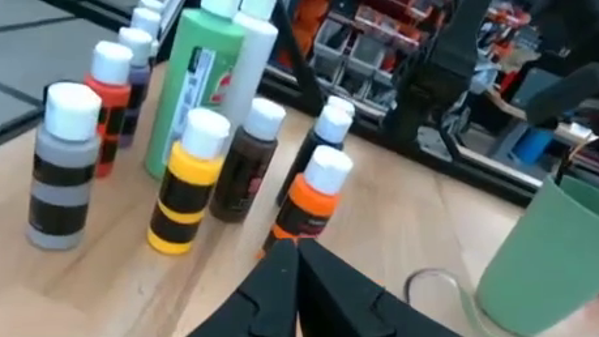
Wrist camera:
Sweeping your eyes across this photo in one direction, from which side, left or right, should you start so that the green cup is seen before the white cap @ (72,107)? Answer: right
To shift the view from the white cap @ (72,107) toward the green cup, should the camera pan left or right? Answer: right
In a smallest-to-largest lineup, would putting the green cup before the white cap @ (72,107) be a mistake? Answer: yes
